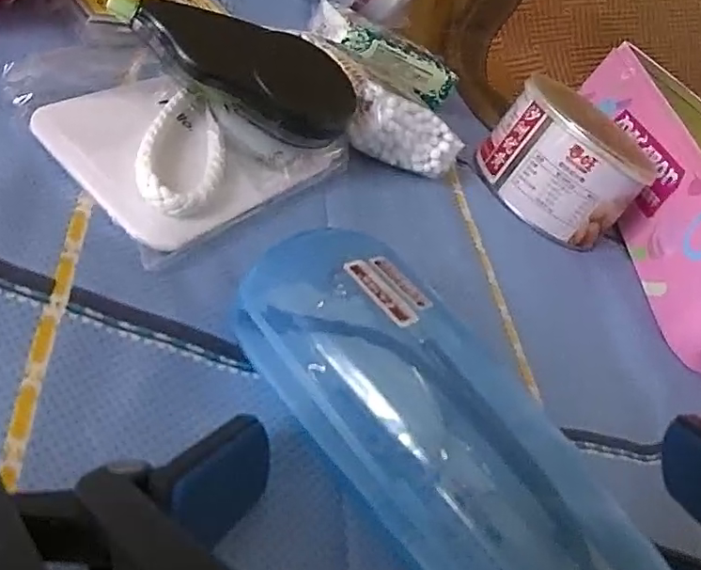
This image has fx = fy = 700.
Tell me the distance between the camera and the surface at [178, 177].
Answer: ~0.20 m
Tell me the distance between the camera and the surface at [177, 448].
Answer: ~0.15 m
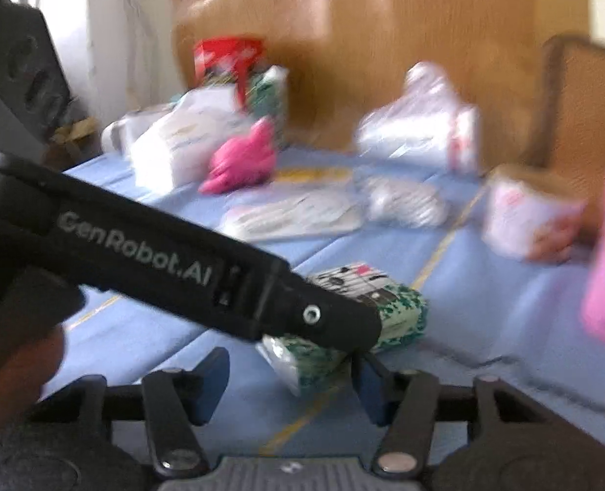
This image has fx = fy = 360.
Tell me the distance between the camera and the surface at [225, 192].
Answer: ~0.37 m
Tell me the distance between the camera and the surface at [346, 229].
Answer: ~0.28 m
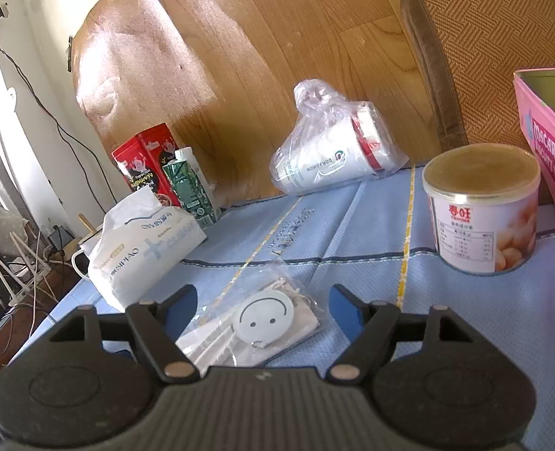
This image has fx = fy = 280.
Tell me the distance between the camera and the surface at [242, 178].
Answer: ~0.51 m
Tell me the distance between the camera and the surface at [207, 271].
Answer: ~0.29 m
